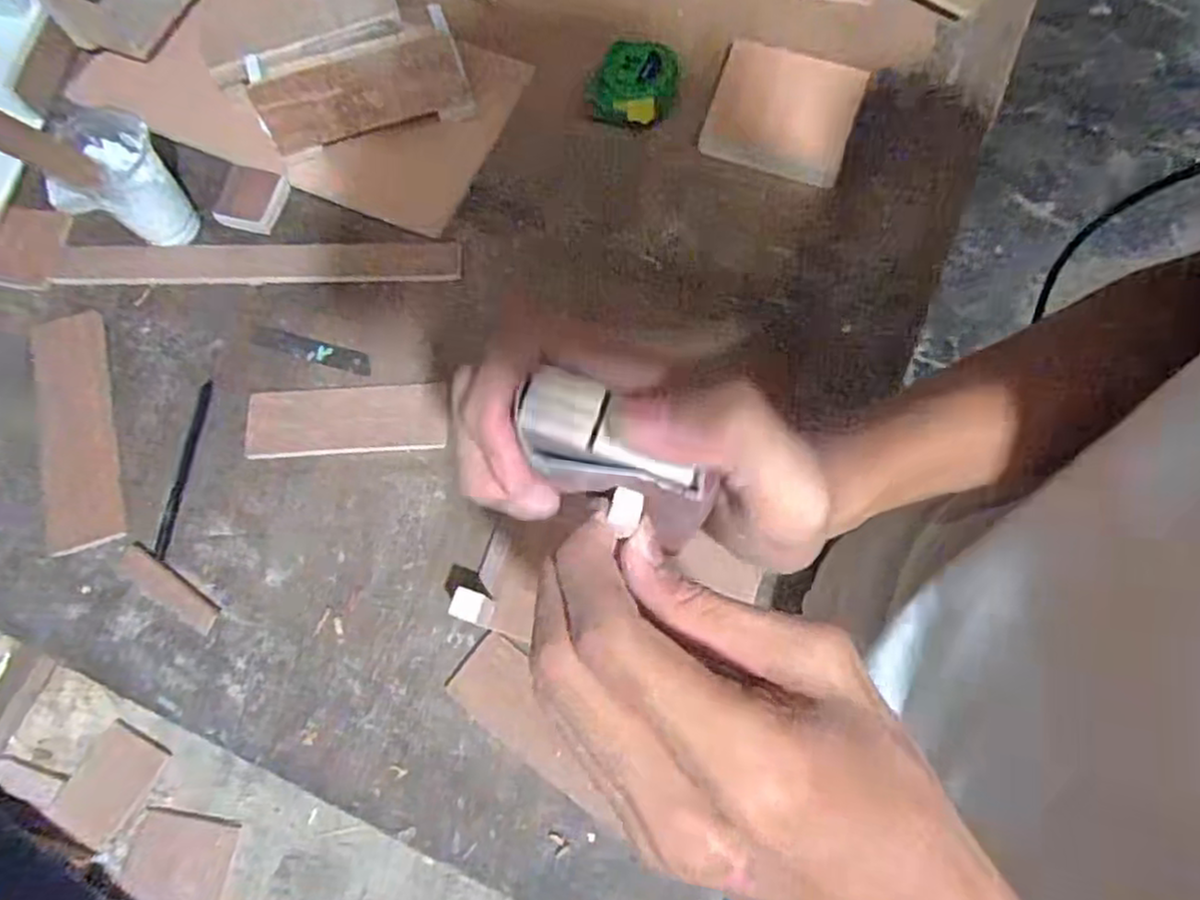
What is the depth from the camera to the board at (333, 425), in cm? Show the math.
Edges: (245, 426), (447, 415)
True size across the view: about 14.9 cm
Size in pixels = sqrt((447 - 245)^2 + (426 - 415)^2) = 202 px
Focal length: about 720 px
Depth = focal length * true size / size in pixels = 720 * 14.9 / 202 = 53.1 cm
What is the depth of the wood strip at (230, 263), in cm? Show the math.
Edges: (54, 265), (462, 263)
True size across the view: about 32.6 cm
Size in pixels = sqrt((462 - 54)^2 + (265 - 263)^2) = 408 px
Depth = focal length * true size / size in pixels = 720 * 32.6 / 408 = 57.5 cm
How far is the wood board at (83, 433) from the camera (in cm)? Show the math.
Edges: (68, 315), (88, 547)
True size across the view: about 17.2 cm
Size in pixels = sqrt((88 - 68)^2 + (547 - 315)^2) = 233 px
Depth = focal length * true size / size in pixels = 720 * 17.2 / 233 = 53.2 cm
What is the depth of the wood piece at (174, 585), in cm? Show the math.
Edges: (121, 556), (215, 623)
True size across the view: about 8.0 cm
Size in pixels = sqrt((215 - 121)^2 + (623 - 556)^2) = 115 px
Depth = focal length * true size / size in pixels = 720 * 8.0 / 115 = 50.1 cm
